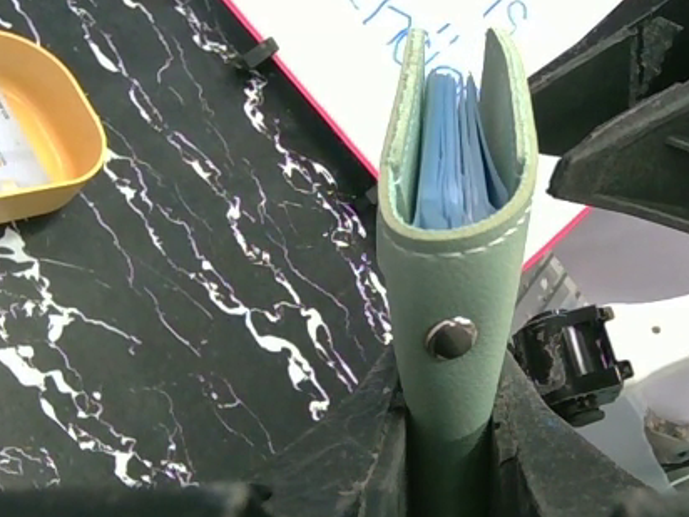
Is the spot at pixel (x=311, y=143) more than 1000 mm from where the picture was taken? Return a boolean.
False
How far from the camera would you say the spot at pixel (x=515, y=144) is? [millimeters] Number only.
92
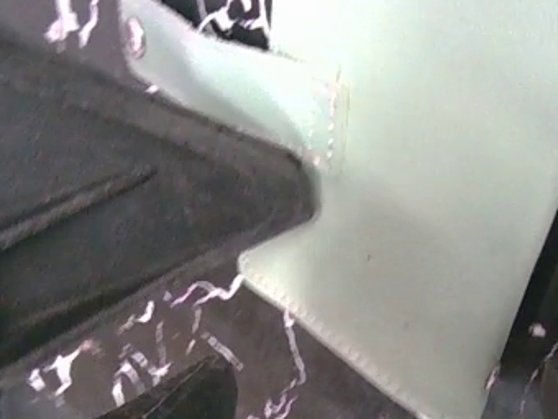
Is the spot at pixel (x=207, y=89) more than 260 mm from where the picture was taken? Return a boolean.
False
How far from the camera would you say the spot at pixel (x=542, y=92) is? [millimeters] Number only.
122
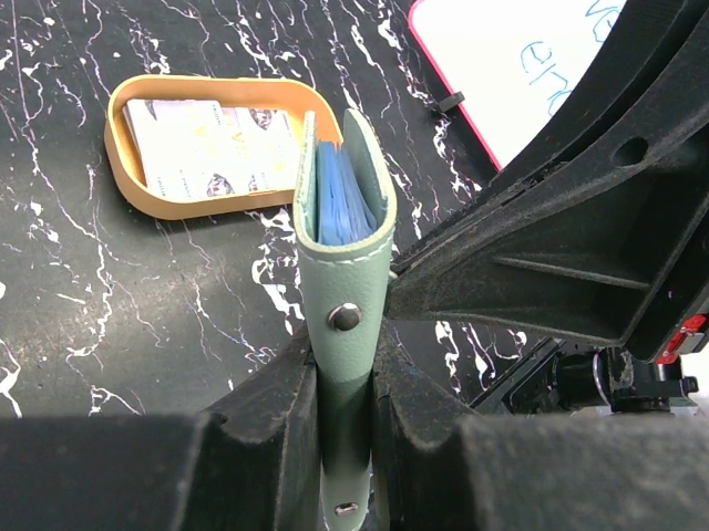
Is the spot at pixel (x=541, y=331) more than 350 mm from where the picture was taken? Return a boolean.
False
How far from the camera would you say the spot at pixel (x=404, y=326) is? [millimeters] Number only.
464
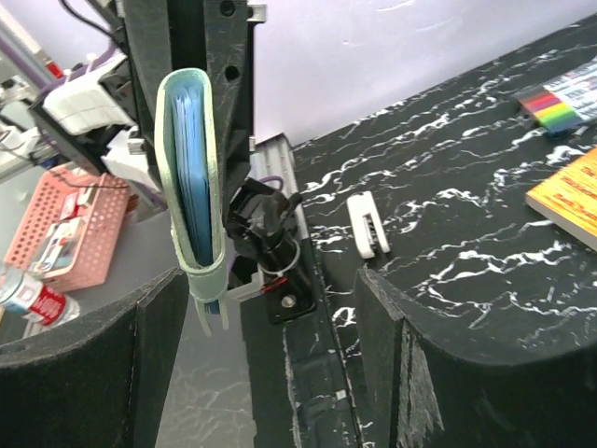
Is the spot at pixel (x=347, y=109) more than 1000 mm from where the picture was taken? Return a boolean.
False
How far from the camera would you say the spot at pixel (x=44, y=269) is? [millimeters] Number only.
760
